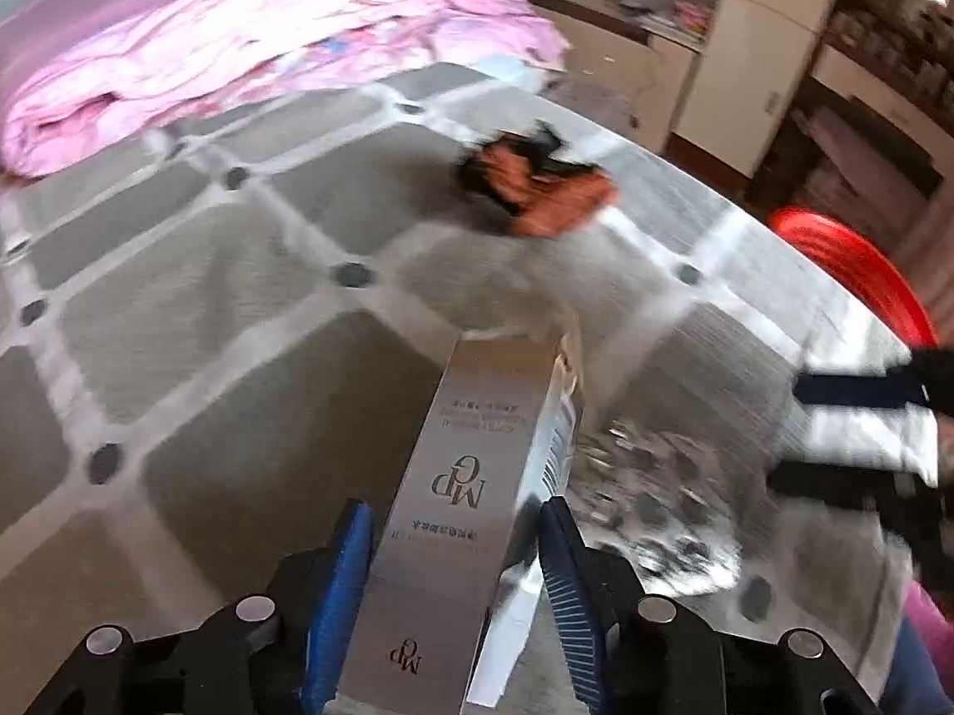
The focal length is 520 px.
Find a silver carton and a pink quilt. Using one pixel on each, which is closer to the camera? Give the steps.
Silver carton: pixel (491, 452), depth ≈ 12.3 cm
Pink quilt: pixel (162, 35), depth ≈ 49.4 cm
Depths: 12.3 < 49.4
Answer: silver carton
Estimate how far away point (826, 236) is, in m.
0.391
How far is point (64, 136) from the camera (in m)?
0.444
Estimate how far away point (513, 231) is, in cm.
22.4
